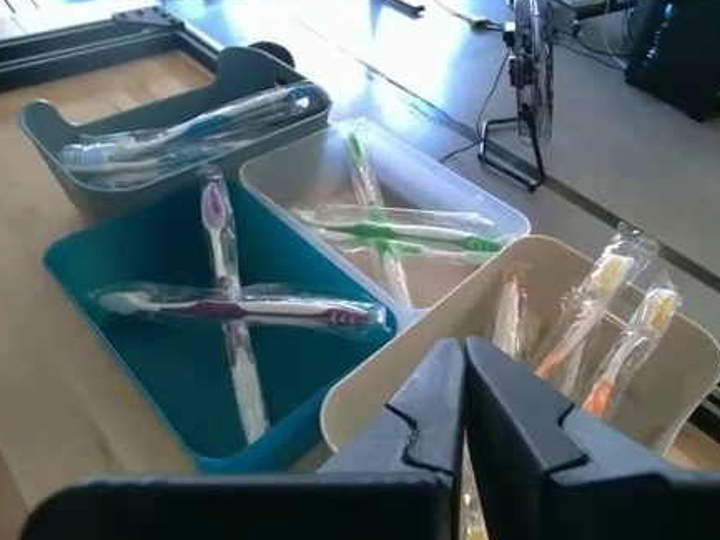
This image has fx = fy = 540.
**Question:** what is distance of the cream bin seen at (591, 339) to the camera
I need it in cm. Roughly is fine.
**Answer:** 29 centimetres

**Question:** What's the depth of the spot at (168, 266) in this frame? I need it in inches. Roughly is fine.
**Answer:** 15 inches

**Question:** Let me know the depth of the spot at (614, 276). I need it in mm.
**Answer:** 297 millimetres

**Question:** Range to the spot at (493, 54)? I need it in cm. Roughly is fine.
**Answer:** 272 centimetres

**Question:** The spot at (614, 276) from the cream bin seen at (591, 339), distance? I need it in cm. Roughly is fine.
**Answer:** 4 centimetres

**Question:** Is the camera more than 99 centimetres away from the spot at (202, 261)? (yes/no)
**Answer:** No

